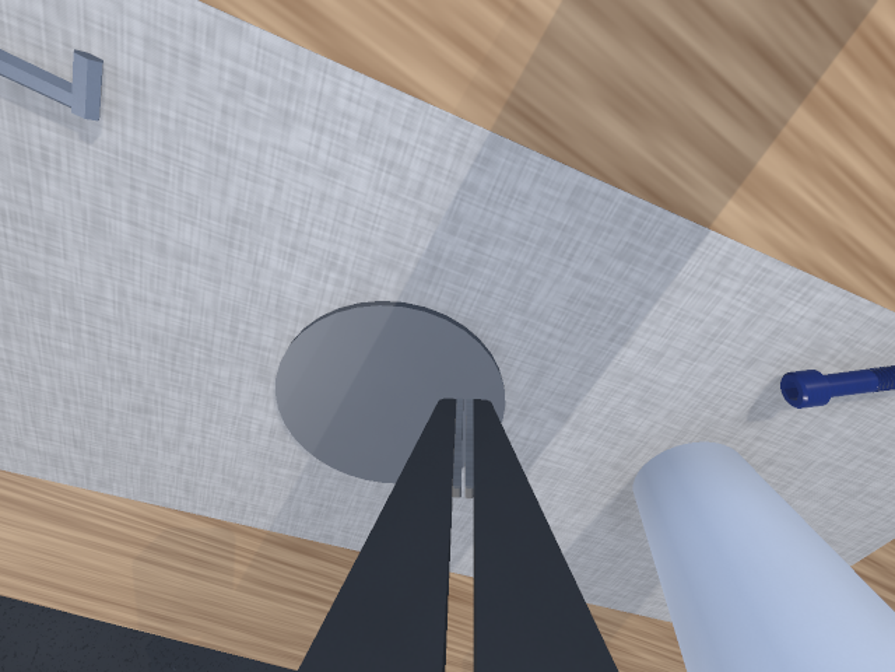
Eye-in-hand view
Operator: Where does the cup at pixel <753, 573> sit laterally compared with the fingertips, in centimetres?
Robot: It comes to 10.3 cm right.
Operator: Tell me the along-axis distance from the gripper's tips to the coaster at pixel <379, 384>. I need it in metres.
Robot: Looks like 0.028 m.
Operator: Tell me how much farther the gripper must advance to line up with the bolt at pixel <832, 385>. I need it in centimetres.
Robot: Approx. 2.8 cm.
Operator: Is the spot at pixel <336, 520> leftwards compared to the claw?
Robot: yep
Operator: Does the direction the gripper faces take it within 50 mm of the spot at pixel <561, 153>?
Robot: nope
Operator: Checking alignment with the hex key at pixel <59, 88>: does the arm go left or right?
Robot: From what I can see, left.
